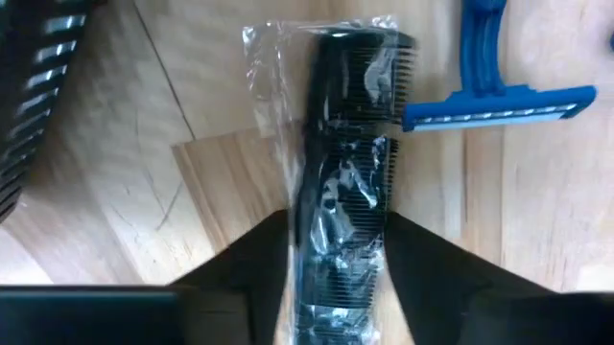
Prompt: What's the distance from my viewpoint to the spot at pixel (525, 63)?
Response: Roughly 72 millimeters.

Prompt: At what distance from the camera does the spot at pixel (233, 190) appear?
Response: Roughly 91 millimeters.

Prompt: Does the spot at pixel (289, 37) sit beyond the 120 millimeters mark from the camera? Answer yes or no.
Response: No.

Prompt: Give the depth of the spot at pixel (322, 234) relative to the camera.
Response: Roughly 95 millimeters.

